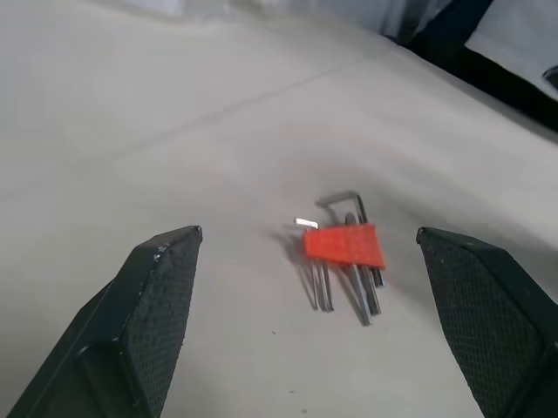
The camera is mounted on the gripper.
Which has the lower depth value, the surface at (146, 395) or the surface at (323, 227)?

The surface at (146, 395)

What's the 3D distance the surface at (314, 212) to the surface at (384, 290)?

Around 64 millimeters

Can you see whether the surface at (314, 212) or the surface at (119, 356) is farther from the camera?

The surface at (314, 212)

